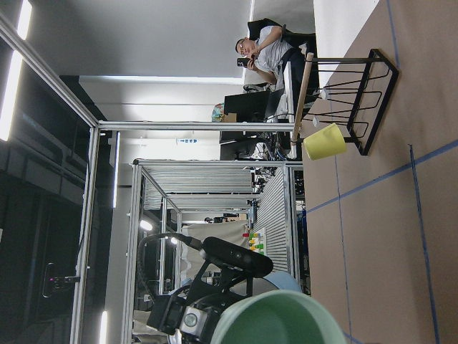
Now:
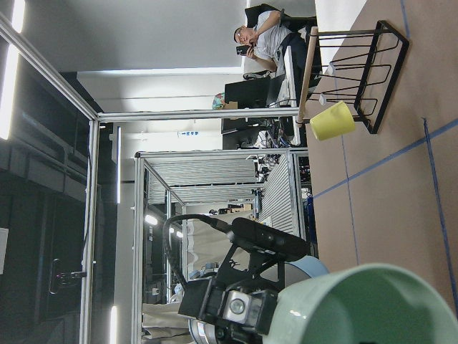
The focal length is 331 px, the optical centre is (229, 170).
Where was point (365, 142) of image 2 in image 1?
[356, 162]
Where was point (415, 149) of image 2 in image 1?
[402, 173]
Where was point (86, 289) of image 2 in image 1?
[79, 294]
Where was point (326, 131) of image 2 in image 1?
[319, 152]
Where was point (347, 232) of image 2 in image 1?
[337, 248]
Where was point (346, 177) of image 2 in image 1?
[338, 194]
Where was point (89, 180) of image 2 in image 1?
[86, 187]
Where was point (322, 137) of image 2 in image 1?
[315, 157]
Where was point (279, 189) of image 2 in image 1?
[274, 201]
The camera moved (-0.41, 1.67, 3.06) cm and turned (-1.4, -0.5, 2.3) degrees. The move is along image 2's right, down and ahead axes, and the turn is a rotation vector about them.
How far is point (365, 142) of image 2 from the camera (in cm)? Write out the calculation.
Match in image 1: (356, 162)
Lens distortion: small
Corrected for the turn = (356, 162) rotated by (1.4, 0.5, -2.3) degrees = (359, 149)
Disparity in y = 149 - 142 = 7 px, too small to triangulate
Depth ≈ 86.5 cm
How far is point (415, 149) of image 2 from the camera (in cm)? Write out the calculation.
Match in image 1: (402, 173)
Lens distortion: small
Corrected for the turn = (402, 173) rotated by (1.4, 0.5, -2.3) degrees = (406, 158)
Disparity in x = 406 - 415 = -9 px, too small to triangulate
Depth ≈ 64.5 cm
